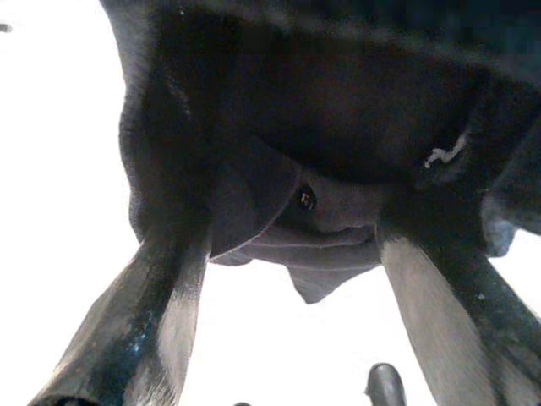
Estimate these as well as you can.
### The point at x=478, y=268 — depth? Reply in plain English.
Roughly 63 millimetres from the viewpoint.

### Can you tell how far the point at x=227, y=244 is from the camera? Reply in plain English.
Its depth is about 110 millimetres.

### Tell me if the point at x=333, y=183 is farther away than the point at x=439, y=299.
yes

